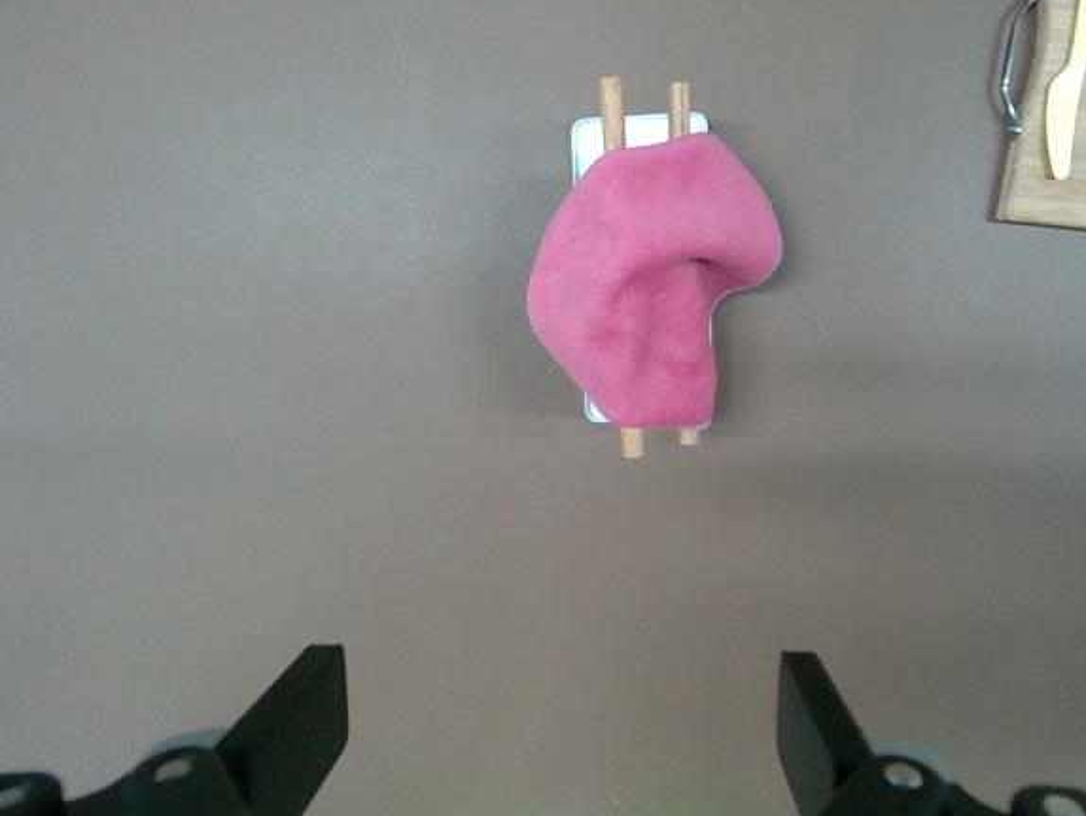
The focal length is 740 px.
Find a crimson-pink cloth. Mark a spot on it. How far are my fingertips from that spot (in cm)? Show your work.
Where the fingertips would meet: at (565, 692), depth ≈ 16.4 cm
Crimson-pink cloth: at (666, 226), depth ≈ 46.7 cm
Forward = object depth - fingertip depth = 46.7 - 16.4 = 30.3 cm
Right of the fingertips ≈ 4.6 cm
Down from the fingertips ≈ -18.2 cm
Straight-line distance = √(forward² + right² + down²) = √(30.3² + 4.6² + (-18.2)²) = 35.6 cm
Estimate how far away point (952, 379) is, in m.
0.60
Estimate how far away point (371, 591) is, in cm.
65.7
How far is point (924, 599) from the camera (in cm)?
64.1
